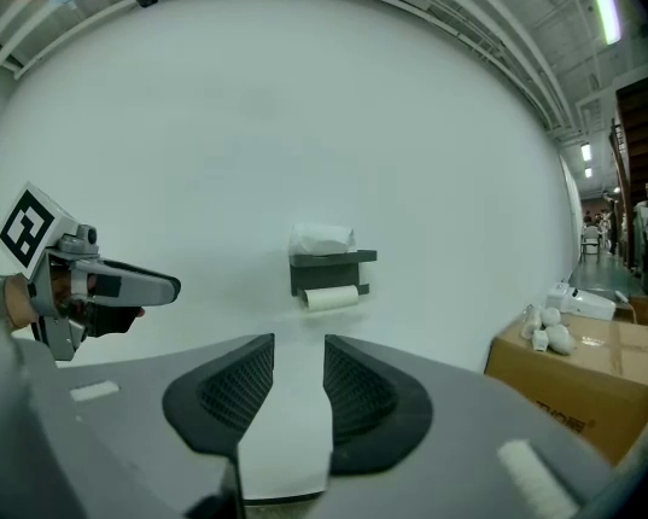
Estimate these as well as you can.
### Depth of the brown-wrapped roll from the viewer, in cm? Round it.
No brown-wrapped roll visible.

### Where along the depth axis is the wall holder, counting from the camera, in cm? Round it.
34

